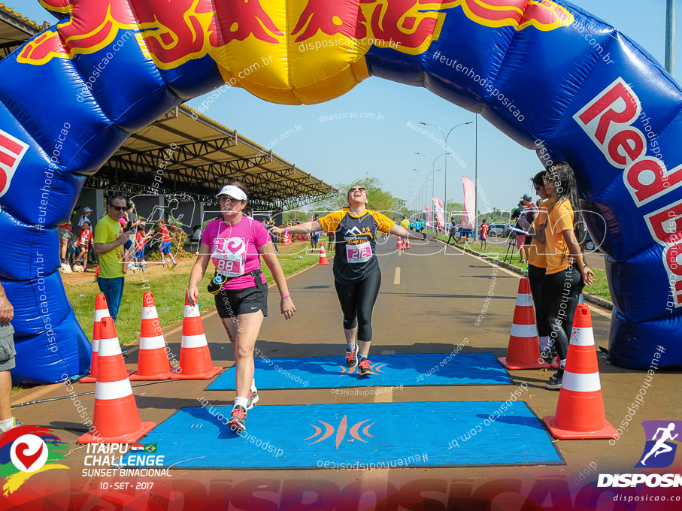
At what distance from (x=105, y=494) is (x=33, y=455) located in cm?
97

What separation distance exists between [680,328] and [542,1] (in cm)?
356

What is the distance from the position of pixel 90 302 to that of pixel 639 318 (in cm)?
937

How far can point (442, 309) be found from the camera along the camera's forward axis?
31.0ft

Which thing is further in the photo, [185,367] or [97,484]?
[185,367]

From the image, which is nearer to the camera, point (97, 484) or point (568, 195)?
point (97, 484)

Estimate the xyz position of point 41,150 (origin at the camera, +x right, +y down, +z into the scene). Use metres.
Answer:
(-3.11, -1.09, 5.39)

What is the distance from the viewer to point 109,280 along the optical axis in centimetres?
619

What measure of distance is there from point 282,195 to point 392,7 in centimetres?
4232

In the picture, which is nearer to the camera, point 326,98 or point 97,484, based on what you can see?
point 97,484

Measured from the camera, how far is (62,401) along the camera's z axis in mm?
4943

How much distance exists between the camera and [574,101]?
4.93 meters

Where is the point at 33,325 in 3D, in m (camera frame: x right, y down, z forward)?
(-3.17, 0.73, 5.35)

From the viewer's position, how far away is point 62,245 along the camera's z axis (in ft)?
52.2

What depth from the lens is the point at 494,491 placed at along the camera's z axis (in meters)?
2.94

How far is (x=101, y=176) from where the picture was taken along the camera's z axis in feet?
80.4

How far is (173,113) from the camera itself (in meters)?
16.1

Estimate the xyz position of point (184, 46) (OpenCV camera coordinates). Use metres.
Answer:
(-1.65, -2.21, 5.45)

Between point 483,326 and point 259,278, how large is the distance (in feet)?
15.1

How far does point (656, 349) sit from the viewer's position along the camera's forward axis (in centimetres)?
509

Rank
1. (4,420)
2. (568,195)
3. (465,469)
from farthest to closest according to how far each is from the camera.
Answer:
1. (568,195)
2. (4,420)
3. (465,469)

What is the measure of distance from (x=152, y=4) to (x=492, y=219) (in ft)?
132

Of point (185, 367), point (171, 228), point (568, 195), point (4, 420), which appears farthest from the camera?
point (171, 228)
